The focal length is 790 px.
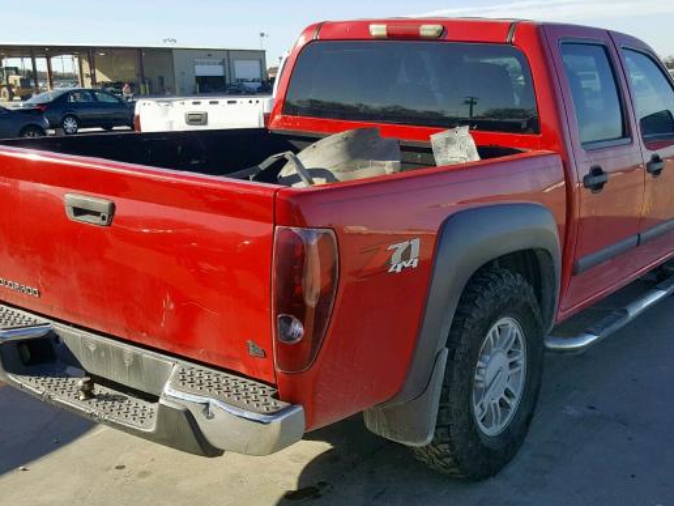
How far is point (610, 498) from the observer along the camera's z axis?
330cm

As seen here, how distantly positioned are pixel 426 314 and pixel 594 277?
1.83m

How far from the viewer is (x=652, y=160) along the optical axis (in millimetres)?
4568

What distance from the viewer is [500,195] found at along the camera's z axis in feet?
10.5

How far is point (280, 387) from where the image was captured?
98.5 inches

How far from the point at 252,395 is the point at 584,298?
2.42 metres

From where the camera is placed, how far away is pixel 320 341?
247cm

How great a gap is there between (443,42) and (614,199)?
1238mm

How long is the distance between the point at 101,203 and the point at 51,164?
12.1 inches

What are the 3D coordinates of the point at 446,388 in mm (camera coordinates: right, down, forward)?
(432, 538, 3098)

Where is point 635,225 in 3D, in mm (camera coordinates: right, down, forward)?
(1731, -159, 4543)

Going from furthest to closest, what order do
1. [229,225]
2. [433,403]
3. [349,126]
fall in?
[349,126], [433,403], [229,225]

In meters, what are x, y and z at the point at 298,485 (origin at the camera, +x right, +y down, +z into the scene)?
(-0.17, 1.03, 3.46)

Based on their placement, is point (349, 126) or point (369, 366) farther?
point (349, 126)

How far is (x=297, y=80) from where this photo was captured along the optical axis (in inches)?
192

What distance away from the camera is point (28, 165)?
9.93ft

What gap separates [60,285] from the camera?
3.04 metres

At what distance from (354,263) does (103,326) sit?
1054mm

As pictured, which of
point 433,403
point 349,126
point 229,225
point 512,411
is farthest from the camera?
point 349,126

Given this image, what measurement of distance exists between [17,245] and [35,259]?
0.12 meters

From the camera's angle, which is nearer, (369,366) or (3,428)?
(369,366)

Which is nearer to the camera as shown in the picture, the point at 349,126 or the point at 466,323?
the point at 466,323

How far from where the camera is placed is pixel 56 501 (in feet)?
11.0
